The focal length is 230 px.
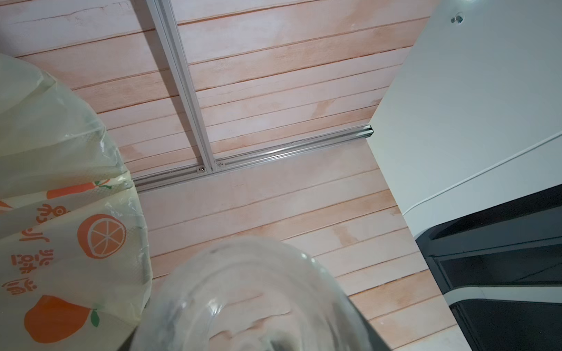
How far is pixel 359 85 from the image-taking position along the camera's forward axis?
2.200 feet

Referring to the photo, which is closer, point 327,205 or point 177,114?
point 177,114

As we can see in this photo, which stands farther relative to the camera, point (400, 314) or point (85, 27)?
point (400, 314)

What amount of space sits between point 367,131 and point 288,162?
0.304 meters

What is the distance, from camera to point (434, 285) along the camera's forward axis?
0.722 m

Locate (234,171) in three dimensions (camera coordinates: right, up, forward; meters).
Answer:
(-0.157, 0.012, 0.750)

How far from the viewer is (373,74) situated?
65.4 centimetres

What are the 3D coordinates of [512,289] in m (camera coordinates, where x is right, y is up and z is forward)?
(1.448, -0.670, 1.639)

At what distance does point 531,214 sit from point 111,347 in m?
2.555

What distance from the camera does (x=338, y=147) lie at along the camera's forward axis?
0.841 m

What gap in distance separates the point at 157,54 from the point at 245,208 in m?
0.454

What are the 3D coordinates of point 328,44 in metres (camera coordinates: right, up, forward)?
(0.099, 0.268, 0.515)

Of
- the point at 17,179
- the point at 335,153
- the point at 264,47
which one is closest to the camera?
the point at 17,179

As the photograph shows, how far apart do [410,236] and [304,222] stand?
1.085ft

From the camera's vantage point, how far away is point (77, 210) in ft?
0.816

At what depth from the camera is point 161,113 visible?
0.502 meters

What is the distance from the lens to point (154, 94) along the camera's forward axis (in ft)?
1.497

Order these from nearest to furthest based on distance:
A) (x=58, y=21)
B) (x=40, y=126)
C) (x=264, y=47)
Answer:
(x=40, y=126), (x=58, y=21), (x=264, y=47)

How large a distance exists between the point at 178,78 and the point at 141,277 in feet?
1.011

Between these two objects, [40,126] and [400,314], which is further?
[400,314]

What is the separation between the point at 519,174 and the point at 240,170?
1651 millimetres

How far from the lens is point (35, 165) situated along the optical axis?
205 mm

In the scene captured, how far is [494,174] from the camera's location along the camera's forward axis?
1580mm
